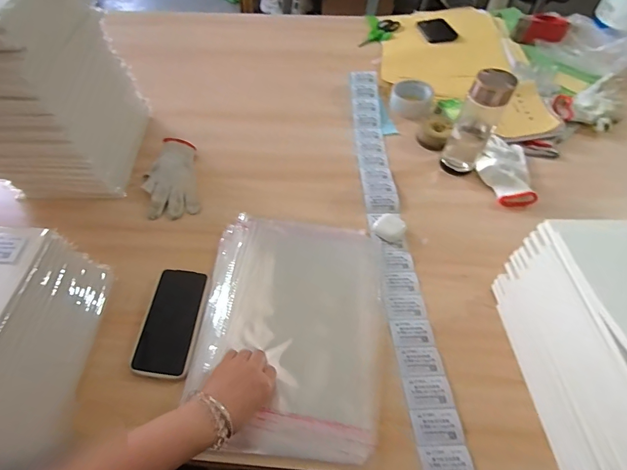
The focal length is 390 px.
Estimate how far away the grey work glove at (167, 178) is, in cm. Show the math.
Opposite edges: (171, 137), (171, 219)
Real span parallel to the image plane ≈ 16.3 cm
Span in pixels = 219 − 137 = 82 px
Depth = focal length × real span / span in pixels = 390 × 16.3 / 82 = 77.5 cm
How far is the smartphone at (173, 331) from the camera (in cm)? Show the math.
Opposite edges: (182, 270), (154, 378)
Real span parallel to the image plane ≈ 16.5 cm
Span in pixels = √((182 − 154)² + (378 − 270)²) = 112 px
Depth = focal length × real span / span in pixels = 390 × 16.5 / 112 = 57.5 cm
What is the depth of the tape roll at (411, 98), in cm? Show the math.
Opposite edges: (389, 100), (434, 100)
Real span parallel to the image plane ≈ 10.2 cm
Span in pixels = 434 − 389 = 45 px
Depth = focal length × real span / span in pixels = 390 × 10.2 / 45 = 88.4 cm
